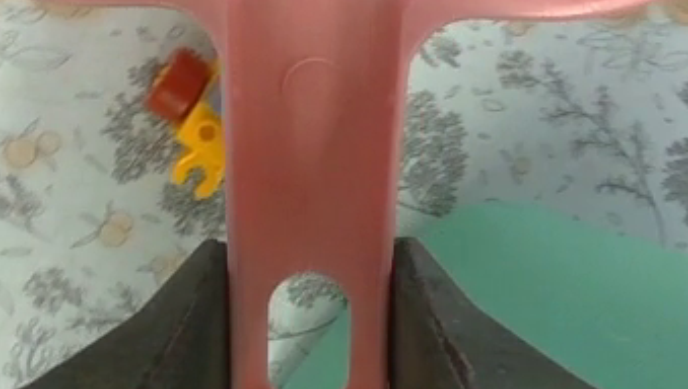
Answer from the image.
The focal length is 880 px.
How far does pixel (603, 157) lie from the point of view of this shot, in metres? approx. 0.415 metres
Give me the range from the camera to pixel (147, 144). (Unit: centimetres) approx. 34.2 centimetres
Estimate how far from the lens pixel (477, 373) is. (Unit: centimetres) approx. 8.9 centimetres
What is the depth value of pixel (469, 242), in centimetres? approx. 35.2 centimetres
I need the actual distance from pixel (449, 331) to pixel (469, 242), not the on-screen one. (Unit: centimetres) approx. 25.3 centimetres
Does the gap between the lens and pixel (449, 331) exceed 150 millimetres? nope
